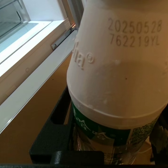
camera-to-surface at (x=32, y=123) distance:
33.0 cm
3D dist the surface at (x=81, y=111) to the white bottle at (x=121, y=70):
3.1 cm
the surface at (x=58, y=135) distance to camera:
7.8 cm
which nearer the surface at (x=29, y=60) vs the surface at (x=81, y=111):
the surface at (x=81, y=111)
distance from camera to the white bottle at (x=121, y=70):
5.9 cm
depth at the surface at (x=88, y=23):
6.1 cm
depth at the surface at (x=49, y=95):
35.2 cm
